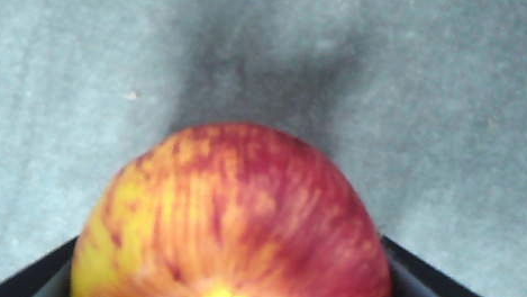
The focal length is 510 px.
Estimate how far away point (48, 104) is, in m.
0.159
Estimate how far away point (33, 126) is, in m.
0.160
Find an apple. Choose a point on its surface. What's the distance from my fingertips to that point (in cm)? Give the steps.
Where the fingertips would meet: pixel (234, 248), depth ≈ 13.4 cm
Apple: pixel (229, 255), depth ≈ 8.8 cm
Ahead = object depth - fingertip depth = 8.8 - 13.4 = -4.6 cm
Right of the fingertips ≈ -0.1 cm
Down from the fingertips ≈ -0.7 cm
Straight-line distance = √(ahead² + right² + down²) = √((-4.6)² + (-0.1)² + (-0.7)²) = 4.7 cm
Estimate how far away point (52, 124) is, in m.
0.160
